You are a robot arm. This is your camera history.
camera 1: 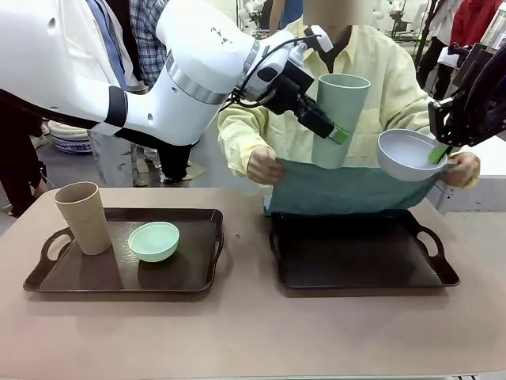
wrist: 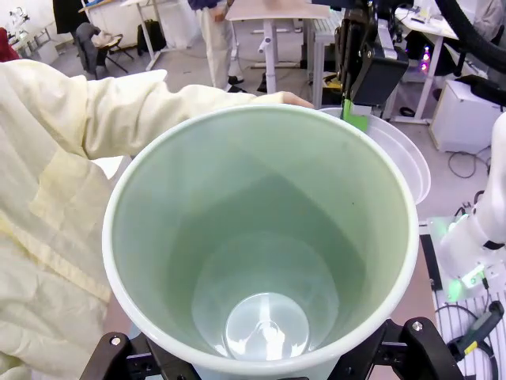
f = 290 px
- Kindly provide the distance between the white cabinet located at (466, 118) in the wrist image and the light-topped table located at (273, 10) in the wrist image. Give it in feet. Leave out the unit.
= 4.9
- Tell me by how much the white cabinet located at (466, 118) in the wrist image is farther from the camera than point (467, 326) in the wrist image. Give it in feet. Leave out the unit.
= 3.5
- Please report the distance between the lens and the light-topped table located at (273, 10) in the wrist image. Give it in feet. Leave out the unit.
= 4.8
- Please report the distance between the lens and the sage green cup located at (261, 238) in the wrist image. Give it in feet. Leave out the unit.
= 0.5
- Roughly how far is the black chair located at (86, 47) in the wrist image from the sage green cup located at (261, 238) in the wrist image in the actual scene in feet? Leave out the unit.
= 11.5
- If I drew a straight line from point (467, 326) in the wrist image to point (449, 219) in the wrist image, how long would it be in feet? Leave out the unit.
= 1.0
